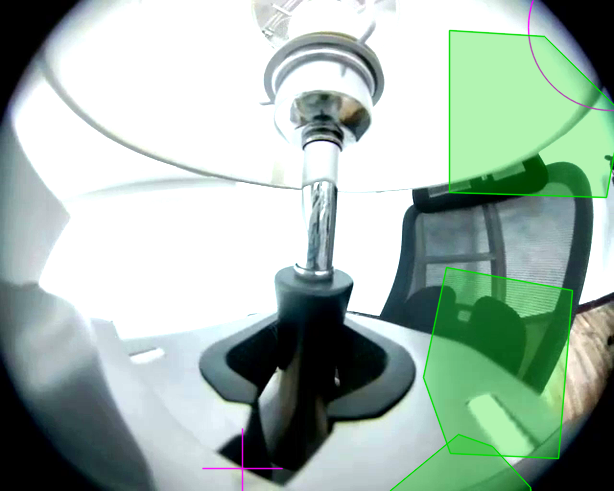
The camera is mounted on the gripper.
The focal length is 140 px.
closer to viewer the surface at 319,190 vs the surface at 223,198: The surface at 319,190.
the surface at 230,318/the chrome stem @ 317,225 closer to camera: The chrome stem @ 317,225.
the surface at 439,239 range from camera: 30 centimetres.
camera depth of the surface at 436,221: 32 centimetres.
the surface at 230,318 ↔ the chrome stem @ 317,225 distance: 102 centimetres.
